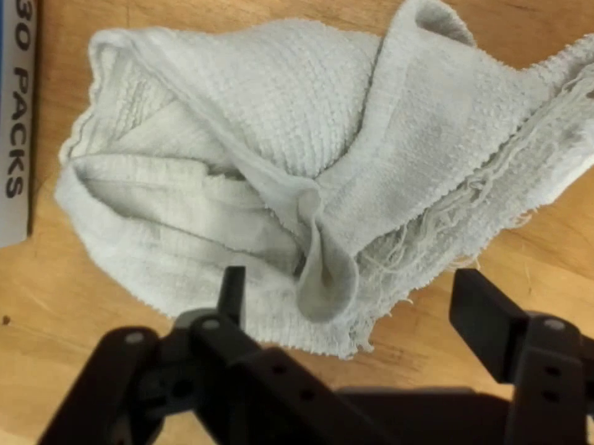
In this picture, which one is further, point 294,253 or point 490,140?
point 294,253

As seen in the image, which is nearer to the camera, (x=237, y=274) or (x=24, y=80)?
(x=237, y=274)

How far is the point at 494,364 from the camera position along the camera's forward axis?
0.138 m

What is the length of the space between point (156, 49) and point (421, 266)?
0.495ft

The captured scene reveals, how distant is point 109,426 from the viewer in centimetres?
8.0

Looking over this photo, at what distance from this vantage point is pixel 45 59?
0.796 feet

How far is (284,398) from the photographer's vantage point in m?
0.084

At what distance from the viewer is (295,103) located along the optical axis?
0.598 ft

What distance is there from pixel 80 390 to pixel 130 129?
14.7 centimetres

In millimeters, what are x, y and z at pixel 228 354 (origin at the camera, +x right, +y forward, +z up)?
(-16, 102, -30)

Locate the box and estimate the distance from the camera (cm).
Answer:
[13,123], 21.9 cm

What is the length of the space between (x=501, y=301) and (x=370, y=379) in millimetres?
162

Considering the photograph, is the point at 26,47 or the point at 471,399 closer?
the point at 471,399

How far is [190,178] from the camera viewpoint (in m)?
0.212

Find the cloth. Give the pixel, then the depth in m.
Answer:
(425, 135), 0.193 m

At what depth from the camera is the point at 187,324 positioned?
0.398 feet

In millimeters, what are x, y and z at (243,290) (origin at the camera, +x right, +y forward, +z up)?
(-17, 141, -21)

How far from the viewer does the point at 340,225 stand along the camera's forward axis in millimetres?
205

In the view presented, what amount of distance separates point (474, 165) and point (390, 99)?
0.146 ft
